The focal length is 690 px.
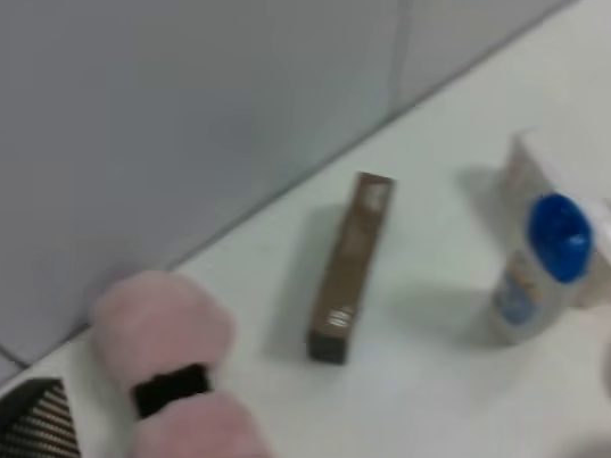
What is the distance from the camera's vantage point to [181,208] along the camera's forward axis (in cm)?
56.1

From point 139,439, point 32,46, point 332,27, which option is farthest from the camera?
point 332,27

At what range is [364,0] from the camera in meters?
0.536

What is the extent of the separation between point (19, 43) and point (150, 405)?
0.247 metres

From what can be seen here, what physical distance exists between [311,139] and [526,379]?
274mm

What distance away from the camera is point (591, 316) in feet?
1.935

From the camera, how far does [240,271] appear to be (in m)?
0.632

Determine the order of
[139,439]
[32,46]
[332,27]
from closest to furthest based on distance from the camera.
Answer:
[32,46] → [139,439] → [332,27]

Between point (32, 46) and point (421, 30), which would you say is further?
point (421, 30)

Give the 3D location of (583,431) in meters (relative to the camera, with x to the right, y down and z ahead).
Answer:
(0.216, 0.157, 0.542)

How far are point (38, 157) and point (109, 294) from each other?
147mm

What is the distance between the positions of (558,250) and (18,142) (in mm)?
333

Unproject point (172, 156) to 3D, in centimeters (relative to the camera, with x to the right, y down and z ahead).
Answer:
(-9.8, -5.4, 51.0)

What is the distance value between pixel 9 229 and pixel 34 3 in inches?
6.27

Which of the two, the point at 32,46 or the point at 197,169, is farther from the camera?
the point at 197,169

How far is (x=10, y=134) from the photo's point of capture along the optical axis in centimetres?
39.7

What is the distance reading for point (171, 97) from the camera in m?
0.467

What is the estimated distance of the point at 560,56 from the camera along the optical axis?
2.438 feet

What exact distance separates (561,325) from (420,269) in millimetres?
127

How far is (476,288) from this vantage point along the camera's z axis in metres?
0.608

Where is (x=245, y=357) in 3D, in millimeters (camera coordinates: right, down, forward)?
(-51, 108, 590)

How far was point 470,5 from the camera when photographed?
64.5 centimetres

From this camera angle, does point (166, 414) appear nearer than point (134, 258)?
Yes
